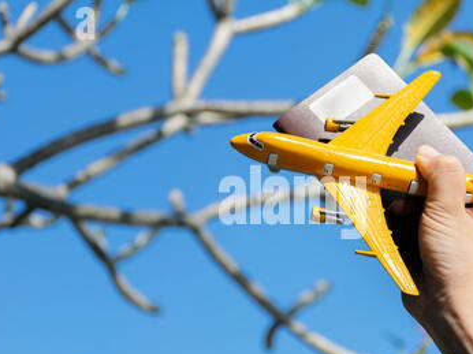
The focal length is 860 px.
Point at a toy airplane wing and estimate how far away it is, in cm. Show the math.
Position in the image: (372, 228)
Opposite edges: (343, 182), (414, 294)
Size in pixels = √((414 - 343)² + (294 - 182)²) = 133 px
Physical size ≈ 8.7 cm
Depth = focal length × physical size / size in pixels = 860 × 8.7 / 133 = 56.3 cm
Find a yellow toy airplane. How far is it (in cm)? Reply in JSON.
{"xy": [384, 175], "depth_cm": 57.6}
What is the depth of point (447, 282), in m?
0.563
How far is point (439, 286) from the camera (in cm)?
56.9
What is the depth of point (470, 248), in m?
0.572
